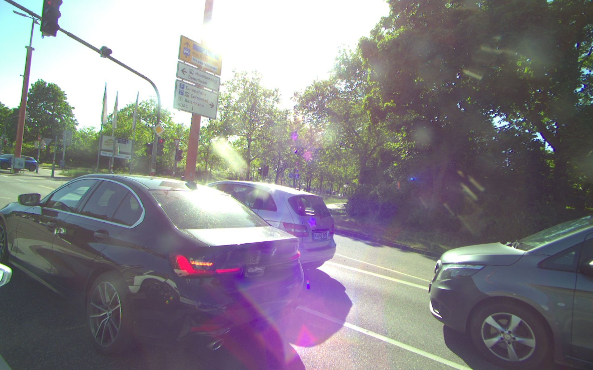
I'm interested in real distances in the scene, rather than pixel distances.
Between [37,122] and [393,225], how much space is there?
6097cm

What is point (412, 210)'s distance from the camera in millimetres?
15297

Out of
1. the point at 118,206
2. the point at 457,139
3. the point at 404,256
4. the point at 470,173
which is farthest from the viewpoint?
the point at 470,173

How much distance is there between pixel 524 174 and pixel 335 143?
17250 millimetres

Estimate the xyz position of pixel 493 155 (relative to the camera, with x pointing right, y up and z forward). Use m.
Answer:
(9.53, 1.78, 14.86)

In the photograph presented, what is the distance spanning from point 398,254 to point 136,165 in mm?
75343

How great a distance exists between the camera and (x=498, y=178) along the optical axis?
48.1 ft

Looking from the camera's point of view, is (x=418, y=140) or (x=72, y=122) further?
(x=72, y=122)

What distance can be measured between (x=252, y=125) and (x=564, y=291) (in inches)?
1465

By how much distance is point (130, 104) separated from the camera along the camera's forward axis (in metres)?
39.0

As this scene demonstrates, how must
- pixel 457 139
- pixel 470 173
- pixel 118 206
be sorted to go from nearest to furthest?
pixel 118 206 < pixel 457 139 < pixel 470 173

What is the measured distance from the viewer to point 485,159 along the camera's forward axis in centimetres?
1514

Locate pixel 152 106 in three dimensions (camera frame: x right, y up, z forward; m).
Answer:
(-19.16, 10.93, 40.03)

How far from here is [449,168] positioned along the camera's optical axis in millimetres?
15734

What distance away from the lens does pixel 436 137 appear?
11728 mm

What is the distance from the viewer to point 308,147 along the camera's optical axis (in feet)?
106

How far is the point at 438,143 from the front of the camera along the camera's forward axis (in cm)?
1168

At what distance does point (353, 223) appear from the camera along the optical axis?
1591 centimetres

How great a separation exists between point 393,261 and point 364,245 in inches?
86.8

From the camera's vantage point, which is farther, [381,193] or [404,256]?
[381,193]

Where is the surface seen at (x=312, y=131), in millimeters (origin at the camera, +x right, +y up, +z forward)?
(1412, 5870, 30232)

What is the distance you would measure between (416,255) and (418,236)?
2934mm

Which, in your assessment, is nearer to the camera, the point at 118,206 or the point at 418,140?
the point at 118,206
